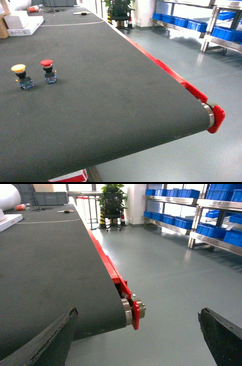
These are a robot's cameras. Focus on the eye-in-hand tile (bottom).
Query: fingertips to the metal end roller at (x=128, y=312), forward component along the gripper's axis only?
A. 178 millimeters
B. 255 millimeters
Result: B
